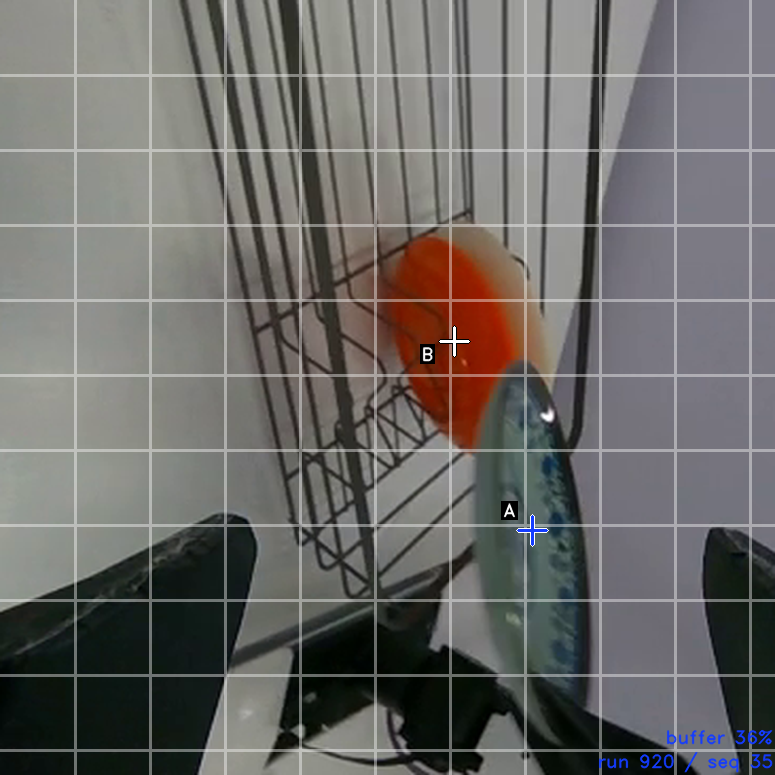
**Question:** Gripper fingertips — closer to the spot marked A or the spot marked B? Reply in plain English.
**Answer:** It would be the spot marked A.

